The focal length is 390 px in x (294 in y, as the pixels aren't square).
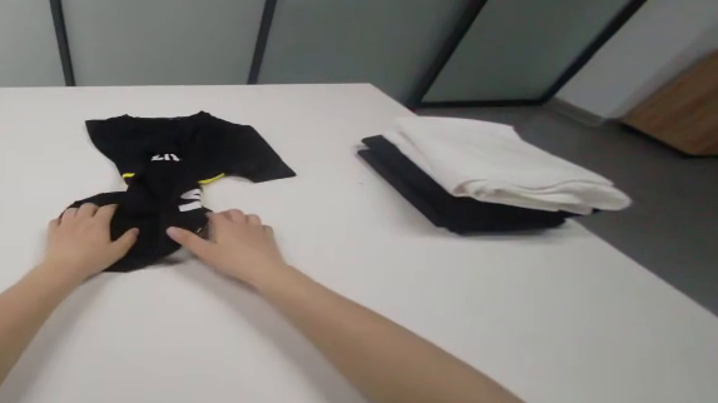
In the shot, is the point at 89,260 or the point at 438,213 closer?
the point at 89,260

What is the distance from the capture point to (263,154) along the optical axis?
0.687m

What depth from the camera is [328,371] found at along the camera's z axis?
396mm

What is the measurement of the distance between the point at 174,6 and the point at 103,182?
1673 mm

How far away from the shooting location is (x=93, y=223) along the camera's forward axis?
38.5 centimetres

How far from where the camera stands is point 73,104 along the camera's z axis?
2.212ft

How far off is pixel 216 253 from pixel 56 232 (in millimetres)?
192

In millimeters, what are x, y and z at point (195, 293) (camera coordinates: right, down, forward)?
(-162, 137, 412)

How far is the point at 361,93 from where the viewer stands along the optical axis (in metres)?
1.071

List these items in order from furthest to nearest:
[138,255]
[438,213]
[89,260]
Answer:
[438,213]
[138,255]
[89,260]

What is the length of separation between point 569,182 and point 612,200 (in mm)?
51

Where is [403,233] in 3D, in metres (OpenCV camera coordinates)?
(0.052, 0.055, 0.625)

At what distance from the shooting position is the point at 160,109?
736 mm

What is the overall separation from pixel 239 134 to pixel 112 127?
24.6cm

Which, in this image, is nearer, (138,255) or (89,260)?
(89,260)

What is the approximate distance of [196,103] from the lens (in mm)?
795

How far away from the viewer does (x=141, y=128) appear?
64.7cm

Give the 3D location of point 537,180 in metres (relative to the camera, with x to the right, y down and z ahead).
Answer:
(0.189, -0.038, 0.629)

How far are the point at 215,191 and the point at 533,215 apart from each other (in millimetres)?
432

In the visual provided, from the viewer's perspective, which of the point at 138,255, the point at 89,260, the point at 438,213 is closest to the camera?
the point at 89,260

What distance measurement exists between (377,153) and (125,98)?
542 mm

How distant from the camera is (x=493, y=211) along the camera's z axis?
701 millimetres
